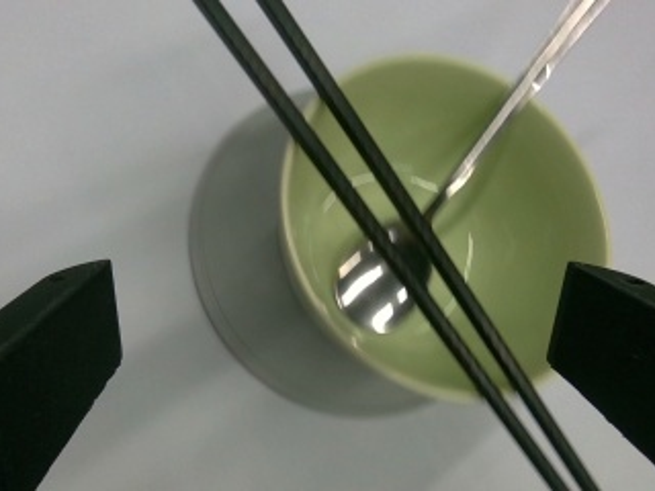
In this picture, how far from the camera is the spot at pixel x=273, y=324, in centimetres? 18.8 cm
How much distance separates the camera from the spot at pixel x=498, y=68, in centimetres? 27.0 cm
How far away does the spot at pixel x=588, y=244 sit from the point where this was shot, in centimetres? 17.2 cm
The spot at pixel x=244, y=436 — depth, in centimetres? 17.7 cm
